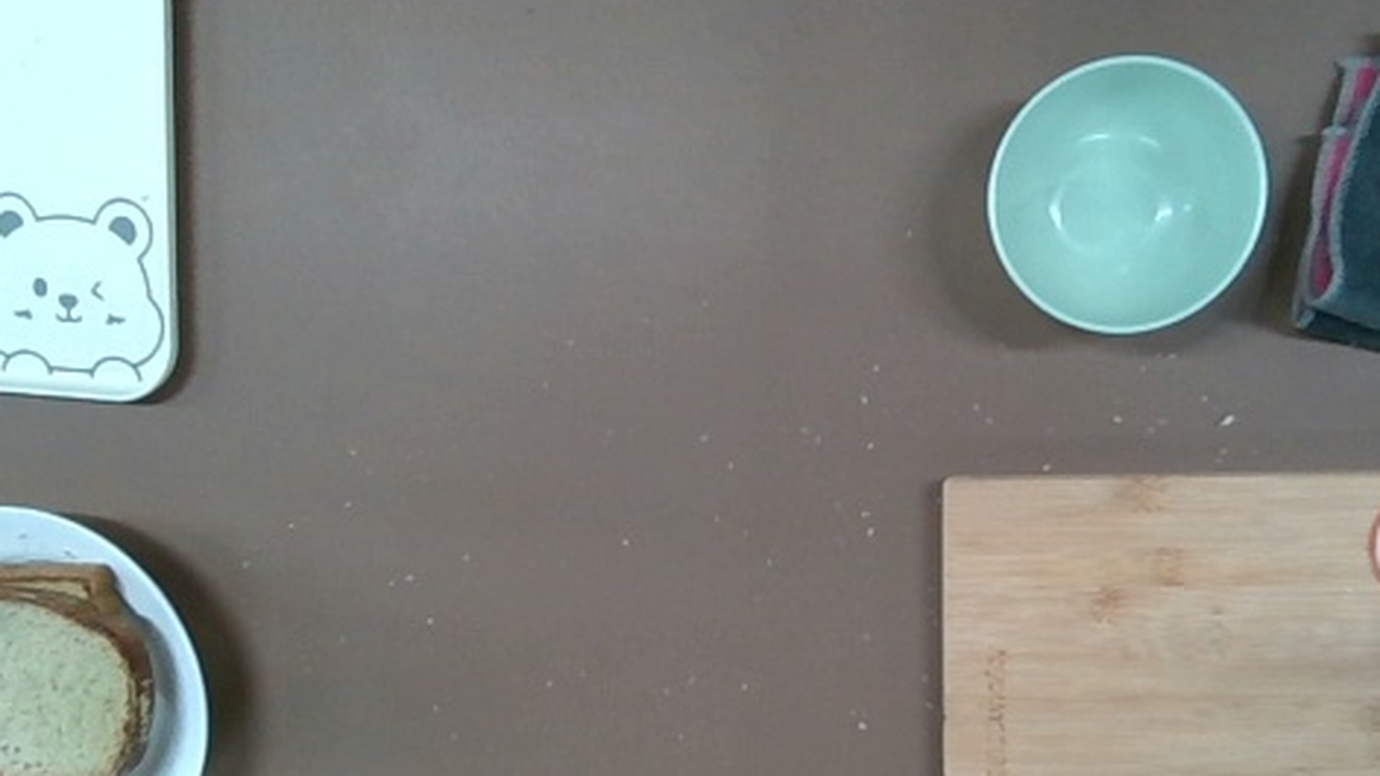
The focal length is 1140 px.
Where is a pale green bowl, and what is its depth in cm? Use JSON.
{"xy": [1126, 191], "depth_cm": 53.5}
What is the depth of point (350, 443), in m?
0.63
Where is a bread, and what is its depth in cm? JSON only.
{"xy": [24, 666], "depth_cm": 61.0}
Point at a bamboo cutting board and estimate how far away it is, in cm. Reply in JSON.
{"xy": [1179, 657], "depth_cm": 56.5}
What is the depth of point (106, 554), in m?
0.63
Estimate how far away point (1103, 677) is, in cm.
57.2
